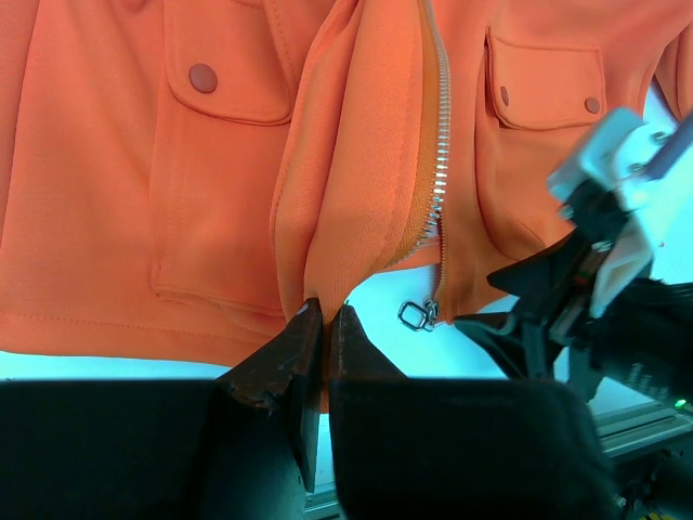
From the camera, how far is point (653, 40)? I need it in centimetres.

39.2 centimetres

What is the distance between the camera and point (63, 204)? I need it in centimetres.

19.1 centimetres

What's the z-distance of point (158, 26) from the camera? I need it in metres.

0.217 metres

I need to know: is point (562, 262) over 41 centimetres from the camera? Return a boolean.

false

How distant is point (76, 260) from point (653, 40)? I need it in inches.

19.7 inches

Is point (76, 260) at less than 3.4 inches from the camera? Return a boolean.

false

